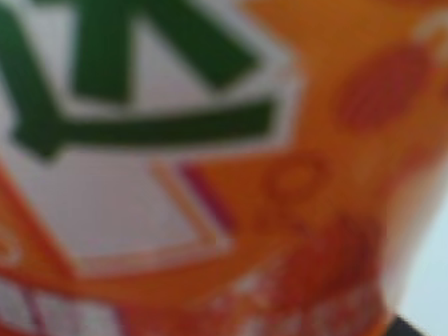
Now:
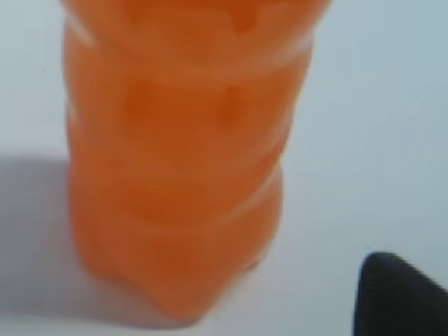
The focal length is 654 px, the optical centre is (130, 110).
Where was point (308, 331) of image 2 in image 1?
out of view
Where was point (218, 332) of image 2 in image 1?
out of view
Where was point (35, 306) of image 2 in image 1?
out of view
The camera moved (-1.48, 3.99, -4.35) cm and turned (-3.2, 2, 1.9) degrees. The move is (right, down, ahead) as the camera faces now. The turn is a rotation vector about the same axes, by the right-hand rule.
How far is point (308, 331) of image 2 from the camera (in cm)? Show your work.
Match in image 1: out of view, so can't triangulate
Depth by eye ≈ 17.1 cm
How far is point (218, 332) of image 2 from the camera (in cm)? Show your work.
Match in image 1: out of view, so can't triangulate
Depth by eye ≈ 17.1 cm
